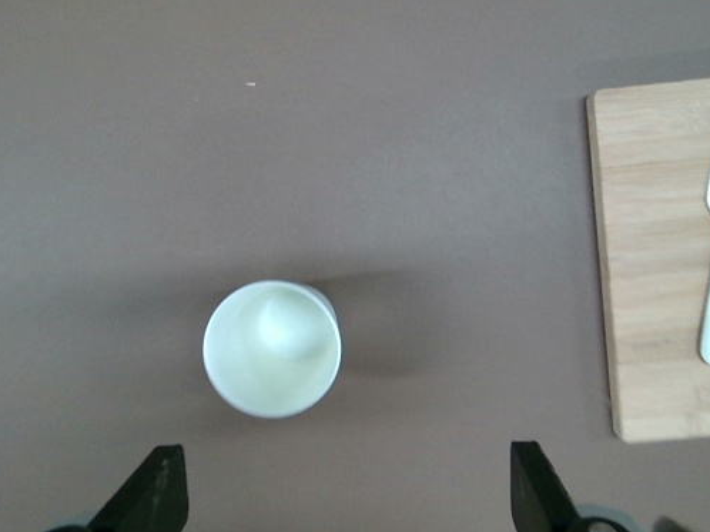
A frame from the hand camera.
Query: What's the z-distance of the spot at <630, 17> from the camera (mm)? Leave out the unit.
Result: 359
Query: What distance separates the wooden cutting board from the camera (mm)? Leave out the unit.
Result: 355
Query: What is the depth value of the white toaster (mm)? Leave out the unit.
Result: can't see any white toaster
